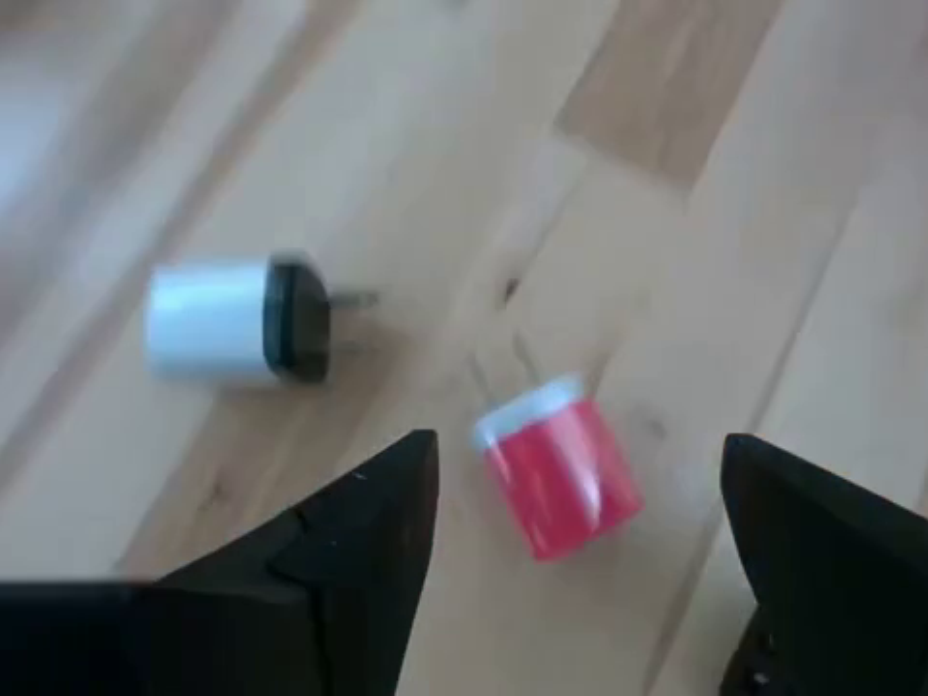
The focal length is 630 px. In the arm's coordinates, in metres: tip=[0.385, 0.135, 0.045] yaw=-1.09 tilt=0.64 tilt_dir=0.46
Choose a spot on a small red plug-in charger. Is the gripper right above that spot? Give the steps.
Small red plug-in charger: pixel (557, 474)
Where the gripper would land: (568, 472)
Offset right in the image ≈ -0.003 m
Offset up in the image ≈ -0.001 m
Image right, in the arm's axes = (cos(yaw), sin(yaw)) = (cos(-1.09), sin(-1.09)) = (0.462, -0.887)
Image up, in the arm's axes = (-sin(yaw), cos(yaw)) = (0.887, 0.462)
Move = offset right × image right + offset up × image up = -0.003 × (0.462, -0.887) + (-0.001) × (0.887, 0.462) = (-0.002, 0.002) m
New position = tip + move = (0.385, 0.135) + (-0.002, 0.002) = (0.383, 0.137) m
Distance to move = √((-0.002)² + 0.002²) = 0.003 m
Lined up (within 0.02 m)? 0.003 < 0.02, so yes
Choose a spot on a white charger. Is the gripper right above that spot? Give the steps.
White charger: pixel (236, 319)
Where the gripper would land: (568, 472)
Offset right in the image ≈ -0.077 m
Offset up in the image ≈ 0.034 m
Image right, in the arm's axes = (cos(yaw), sin(yaw)) = (cos(-1.09), sin(-1.09)) = (0.462, -0.887)
Image up, in the arm's axes = (-sin(yaw), cos(yaw)) = (0.887, 0.462)
Move = offset right × image right + offset up × image up = -0.077 × (0.462, -0.887) + 0.034 × (0.887, 0.462) = (-0.005, 0.084) m
New position = tip + move = (0.385, 0.135) + (-0.005, 0.084) = (0.380, 0.219) m
Distance to move = √((-0.005)² + 0.084²) = 0.084 m
Lined up (within 0.02 m)? 0.084 ≥ 0.02, so no
